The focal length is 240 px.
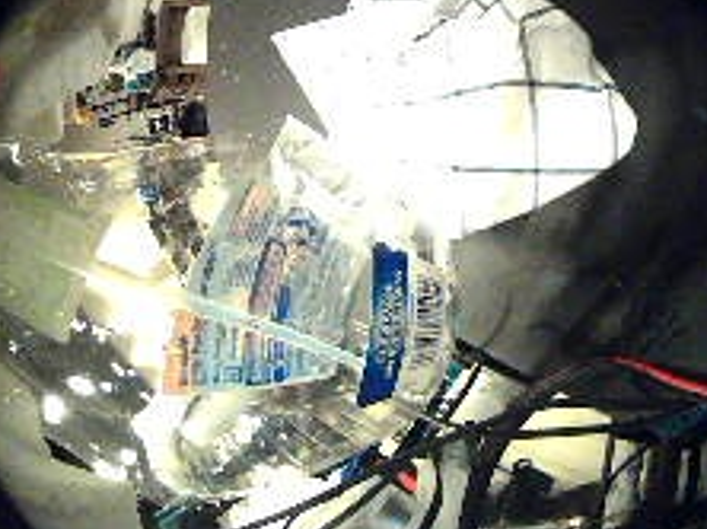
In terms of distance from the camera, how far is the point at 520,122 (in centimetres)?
11.2

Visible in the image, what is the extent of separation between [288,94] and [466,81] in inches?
11.23

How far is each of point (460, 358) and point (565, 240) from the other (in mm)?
310

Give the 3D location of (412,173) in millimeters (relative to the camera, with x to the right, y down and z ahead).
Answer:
(51, -79, 196)

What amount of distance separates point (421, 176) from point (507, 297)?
152 mm

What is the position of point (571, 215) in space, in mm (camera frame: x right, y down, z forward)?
(177, -39, 144)

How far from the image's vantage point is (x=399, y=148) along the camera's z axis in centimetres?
19.7

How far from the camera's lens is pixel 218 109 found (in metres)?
0.49

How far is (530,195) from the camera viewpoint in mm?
136

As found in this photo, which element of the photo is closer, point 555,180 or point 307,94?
point 555,180

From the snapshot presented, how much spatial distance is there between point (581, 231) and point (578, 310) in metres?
0.08

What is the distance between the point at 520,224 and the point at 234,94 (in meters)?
0.58

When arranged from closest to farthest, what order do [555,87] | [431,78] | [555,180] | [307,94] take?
[555,87] < [555,180] < [431,78] < [307,94]

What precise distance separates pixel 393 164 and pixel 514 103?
0.390 ft

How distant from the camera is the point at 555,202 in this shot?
0.494 feet

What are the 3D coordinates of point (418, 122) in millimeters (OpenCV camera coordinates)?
(52, -115, 171)

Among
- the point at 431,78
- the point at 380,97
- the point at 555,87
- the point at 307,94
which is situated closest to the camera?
the point at 555,87

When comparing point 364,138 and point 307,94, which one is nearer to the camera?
point 364,138

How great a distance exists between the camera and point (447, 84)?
13.6cm

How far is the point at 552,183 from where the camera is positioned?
0.12 metres

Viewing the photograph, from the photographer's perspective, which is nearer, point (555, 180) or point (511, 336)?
point (555, 180)

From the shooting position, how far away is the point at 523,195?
139mm

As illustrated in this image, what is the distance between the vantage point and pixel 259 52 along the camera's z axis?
12.10 inches
